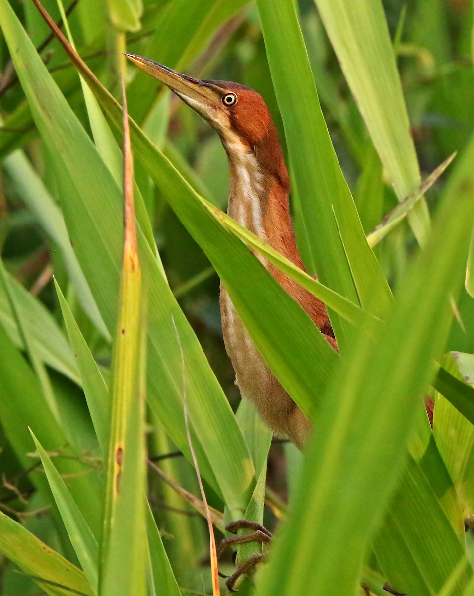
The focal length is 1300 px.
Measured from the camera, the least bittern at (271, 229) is 26.8 inches away.
